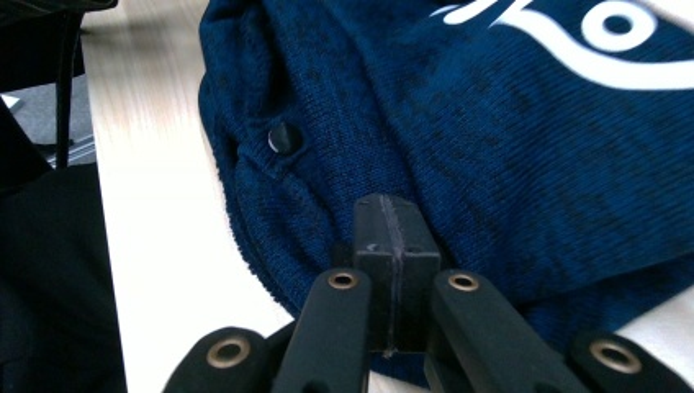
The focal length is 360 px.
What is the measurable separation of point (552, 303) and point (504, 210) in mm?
30

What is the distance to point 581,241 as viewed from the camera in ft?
0.313

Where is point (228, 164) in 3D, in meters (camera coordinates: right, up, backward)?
(-0.057, 0.015, -0.171)

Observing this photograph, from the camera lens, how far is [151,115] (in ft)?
0.712

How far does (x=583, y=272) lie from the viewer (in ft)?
0.306

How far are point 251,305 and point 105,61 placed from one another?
22.9 centimetres

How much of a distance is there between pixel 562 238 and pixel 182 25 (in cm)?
28.8

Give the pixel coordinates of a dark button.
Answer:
[283,136]

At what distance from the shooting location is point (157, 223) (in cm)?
17.3

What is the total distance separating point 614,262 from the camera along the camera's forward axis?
0.093 metres

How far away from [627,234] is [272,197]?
0.118 meters

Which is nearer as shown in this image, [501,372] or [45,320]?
[501,372]

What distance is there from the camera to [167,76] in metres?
0.237

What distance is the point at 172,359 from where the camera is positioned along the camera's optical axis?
0.137 meters

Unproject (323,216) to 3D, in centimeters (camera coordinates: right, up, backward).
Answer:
(-0.9, -0.8, -13.5)

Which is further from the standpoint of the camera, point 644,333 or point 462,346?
point 644,333

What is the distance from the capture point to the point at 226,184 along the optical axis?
0.559 ft

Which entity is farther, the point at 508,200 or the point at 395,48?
the point at 395,48
